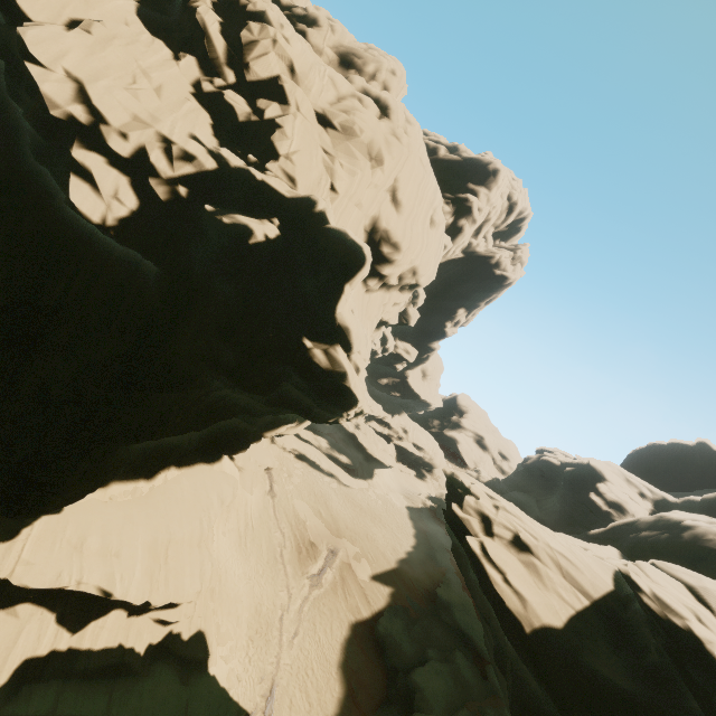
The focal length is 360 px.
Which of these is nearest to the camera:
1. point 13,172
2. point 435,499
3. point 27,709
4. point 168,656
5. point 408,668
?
point 13,172

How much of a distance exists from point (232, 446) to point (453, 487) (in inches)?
791

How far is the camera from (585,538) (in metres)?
37.0

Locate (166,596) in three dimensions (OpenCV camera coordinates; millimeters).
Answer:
(-10392, 12937, 19391)

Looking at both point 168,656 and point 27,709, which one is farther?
point 168,656

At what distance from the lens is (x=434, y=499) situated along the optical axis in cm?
5338

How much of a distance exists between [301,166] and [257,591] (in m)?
28.6

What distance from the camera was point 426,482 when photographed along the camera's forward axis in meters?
69.6

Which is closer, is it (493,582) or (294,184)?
(493,582)

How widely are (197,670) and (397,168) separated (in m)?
31.1

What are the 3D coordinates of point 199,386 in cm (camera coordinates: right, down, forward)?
(-666, 120, 1505)

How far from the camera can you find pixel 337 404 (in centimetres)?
1341

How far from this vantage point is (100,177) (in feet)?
38.1

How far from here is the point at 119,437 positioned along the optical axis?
48.1ft

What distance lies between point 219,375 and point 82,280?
618 centimetres

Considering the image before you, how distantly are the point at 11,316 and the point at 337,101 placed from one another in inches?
826

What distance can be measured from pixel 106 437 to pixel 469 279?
1913 inches

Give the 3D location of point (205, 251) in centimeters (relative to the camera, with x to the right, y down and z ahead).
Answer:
(-534, -374, 1252)

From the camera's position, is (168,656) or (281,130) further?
(168,656)

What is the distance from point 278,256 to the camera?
12.5 m

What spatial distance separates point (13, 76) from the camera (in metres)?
11.8

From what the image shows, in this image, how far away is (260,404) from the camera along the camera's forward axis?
58.1ft

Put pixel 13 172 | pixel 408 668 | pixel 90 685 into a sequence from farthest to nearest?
pixel 408 668 > pixel 90 685 > pixel 13 172
